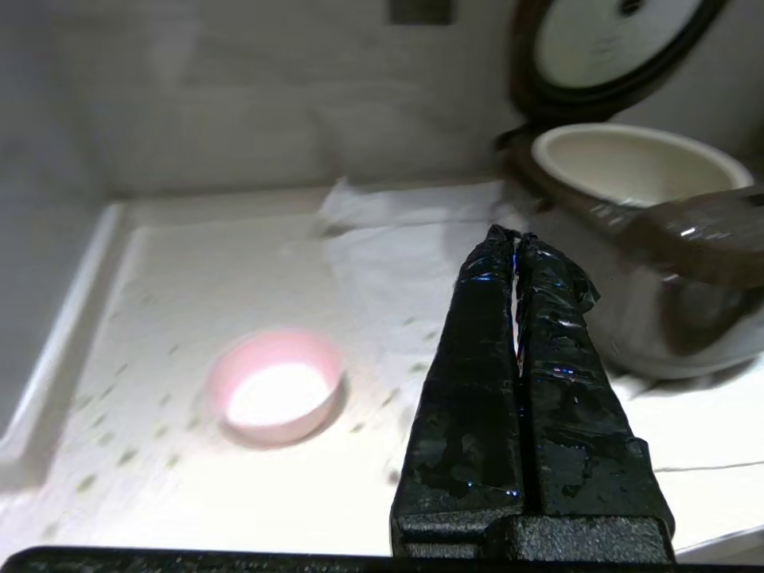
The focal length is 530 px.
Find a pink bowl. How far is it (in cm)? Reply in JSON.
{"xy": [276, 376], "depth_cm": 51.0}
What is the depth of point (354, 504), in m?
0.423
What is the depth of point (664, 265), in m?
0.425
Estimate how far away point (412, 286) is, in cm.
63.8
